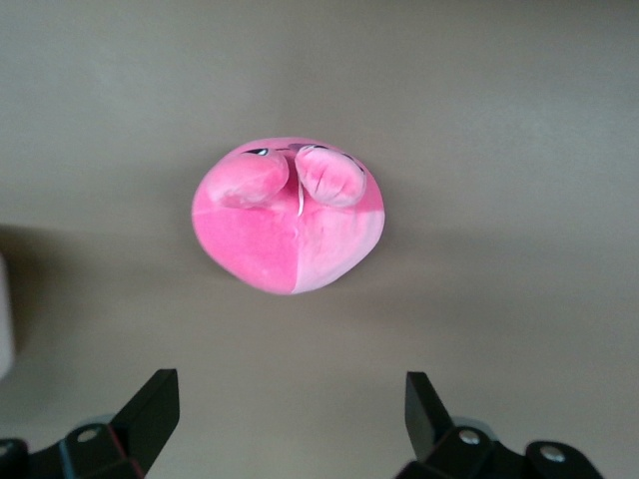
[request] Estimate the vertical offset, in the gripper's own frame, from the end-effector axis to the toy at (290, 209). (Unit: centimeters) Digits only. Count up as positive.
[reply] 6.8
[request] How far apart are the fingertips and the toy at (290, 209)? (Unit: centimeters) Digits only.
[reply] 16.0
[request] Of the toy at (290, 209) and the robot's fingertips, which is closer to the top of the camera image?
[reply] the toy at (290, 209)
